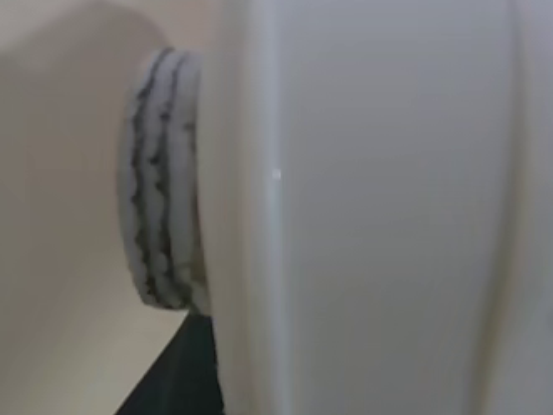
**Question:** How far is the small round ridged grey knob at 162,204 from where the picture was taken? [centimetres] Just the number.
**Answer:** 6.1

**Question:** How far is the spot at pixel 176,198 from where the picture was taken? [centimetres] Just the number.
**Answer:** 6.1

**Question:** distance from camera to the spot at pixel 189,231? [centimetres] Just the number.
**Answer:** 6.1

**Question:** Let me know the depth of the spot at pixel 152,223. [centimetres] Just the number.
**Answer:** 6.2

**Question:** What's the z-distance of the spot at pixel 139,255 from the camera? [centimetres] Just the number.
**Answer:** 6.3

